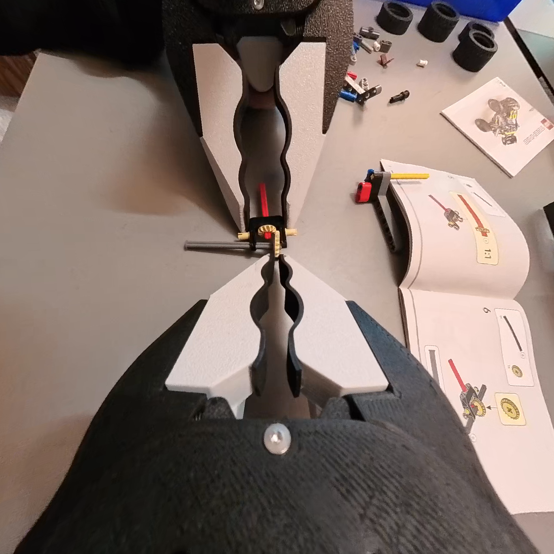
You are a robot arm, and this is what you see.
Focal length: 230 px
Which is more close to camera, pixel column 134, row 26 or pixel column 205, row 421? The closer one is pixel column 205, row 421.
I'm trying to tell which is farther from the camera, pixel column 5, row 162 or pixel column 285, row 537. My answer is pixel column 5, row 162.
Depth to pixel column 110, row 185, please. Depth: 16.1 cm.
